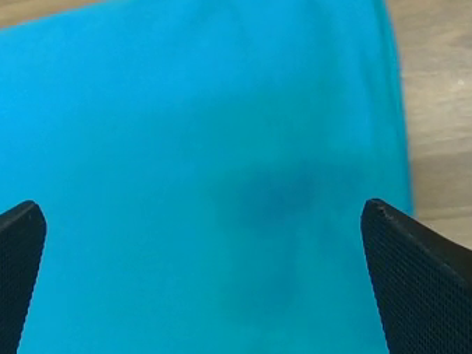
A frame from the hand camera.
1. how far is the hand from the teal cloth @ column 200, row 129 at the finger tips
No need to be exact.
about 0.12 metres
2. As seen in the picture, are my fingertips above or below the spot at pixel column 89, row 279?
above
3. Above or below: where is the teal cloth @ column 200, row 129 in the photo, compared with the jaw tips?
above
